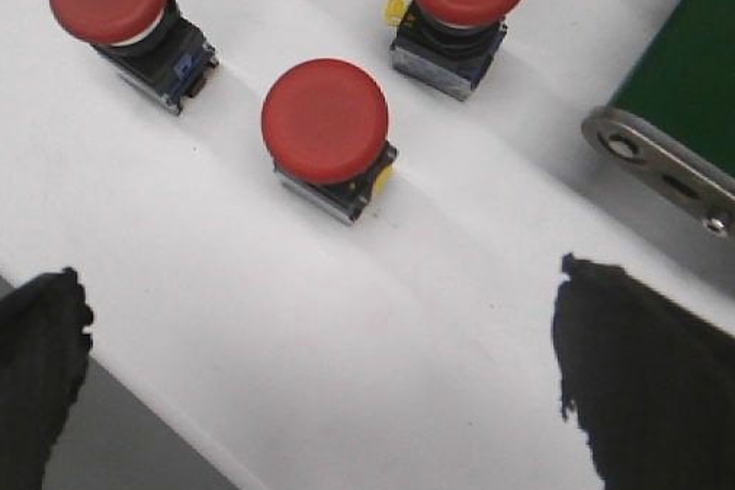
The breadth of the red button located at <326, 117> is about 1.5 inches.
In camera coordinates, the red button located at <326, 117> has a depth of 8.3 inches.
